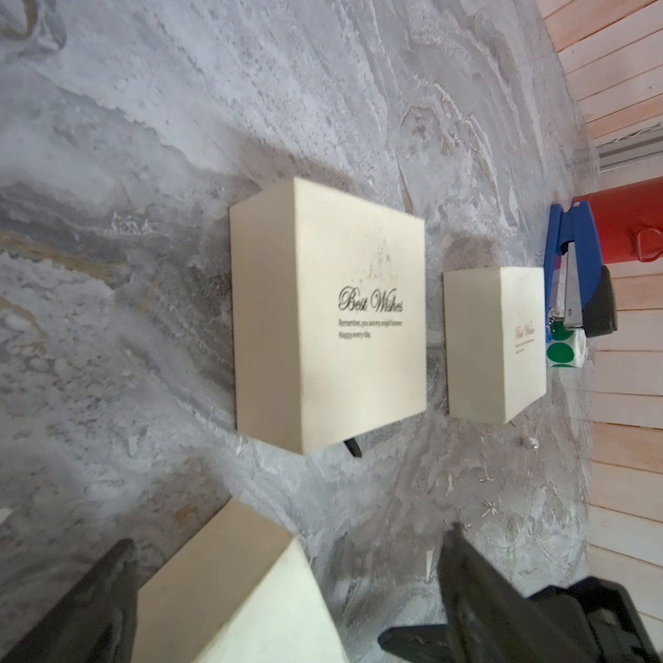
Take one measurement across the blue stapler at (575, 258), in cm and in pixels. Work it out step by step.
Real size ≈ 13.3 cm
Edge pixels: (571, 206), (581, 327)
Size in the image = √((581 − 571)² + (327 − 206)²) = 121 px
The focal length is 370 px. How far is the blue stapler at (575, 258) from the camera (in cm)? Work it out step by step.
Distance = focal length × real size / size in the image = 370 × 13.3 / 121 = 40.7 cm
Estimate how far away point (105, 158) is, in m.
0.108
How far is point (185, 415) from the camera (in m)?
0.125
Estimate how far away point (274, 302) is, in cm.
11.9
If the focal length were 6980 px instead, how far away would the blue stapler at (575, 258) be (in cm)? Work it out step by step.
Distance = focal length × real size / size in the image = 6980 × 13.3 / 121 = 767.2 cm
